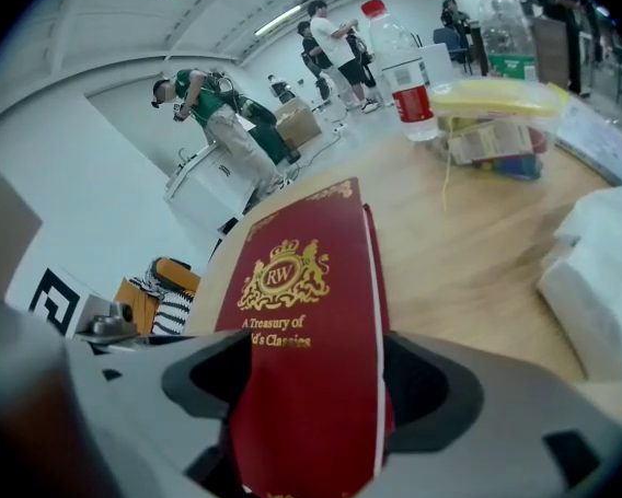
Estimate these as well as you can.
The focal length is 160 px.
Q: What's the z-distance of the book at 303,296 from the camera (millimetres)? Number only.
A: 105
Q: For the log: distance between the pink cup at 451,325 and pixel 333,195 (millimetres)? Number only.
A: Not in view.
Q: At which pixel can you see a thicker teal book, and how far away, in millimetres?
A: Not found.
